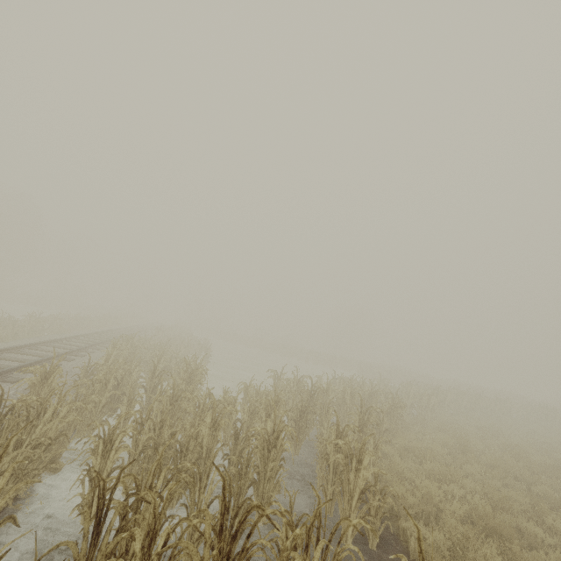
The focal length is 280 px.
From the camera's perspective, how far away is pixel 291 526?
267 cm

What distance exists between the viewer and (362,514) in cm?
508

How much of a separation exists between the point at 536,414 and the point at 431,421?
1666cm

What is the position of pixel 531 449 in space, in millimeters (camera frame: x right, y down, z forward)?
(11254, 7562, 12570)

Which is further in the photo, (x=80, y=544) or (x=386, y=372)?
(x=386, y=372)

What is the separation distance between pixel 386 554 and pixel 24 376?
10.2m

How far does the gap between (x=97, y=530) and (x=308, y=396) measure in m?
8.19

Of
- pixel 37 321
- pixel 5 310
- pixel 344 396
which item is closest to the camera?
pixel 344 396

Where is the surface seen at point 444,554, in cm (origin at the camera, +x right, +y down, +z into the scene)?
(285, 476, 487)

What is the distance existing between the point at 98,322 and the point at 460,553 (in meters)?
31.4

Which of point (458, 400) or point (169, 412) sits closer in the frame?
point (169, 412)

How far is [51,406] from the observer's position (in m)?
5.11

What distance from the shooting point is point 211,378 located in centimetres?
1780

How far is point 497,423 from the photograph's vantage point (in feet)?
61.1

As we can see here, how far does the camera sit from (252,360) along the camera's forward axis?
31.9m

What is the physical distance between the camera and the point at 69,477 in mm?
5508

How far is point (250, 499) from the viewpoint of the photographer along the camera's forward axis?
3.51 meters

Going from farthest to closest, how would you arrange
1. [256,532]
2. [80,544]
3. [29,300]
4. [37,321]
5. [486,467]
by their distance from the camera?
[29,300]
[37,321]
[486,467]
[256,532]
[80,544]

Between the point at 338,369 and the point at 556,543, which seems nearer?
the point at 556,543
